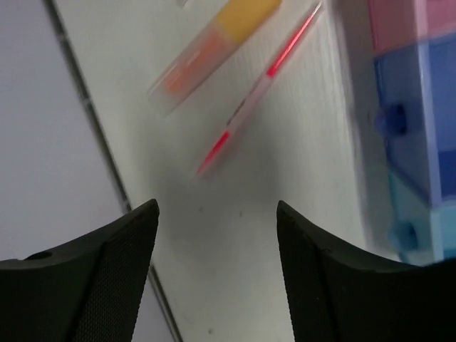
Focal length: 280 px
Input: If the gripper were to line up with the dark blue bin located at [413, 107], would it shift left or right? Tell me briefly.
Output: right
Input: In this image, how far are the gripper's fingertips from the light blue bin located at [427, 221]? A rough figure will do. Tell me briefly.
Output: 105 mm in a straight line.
Input: You're trying to reach the pink-red pen located at [251, 100]. Move left or right? Tell me briefly.
Output: Hmm, right.
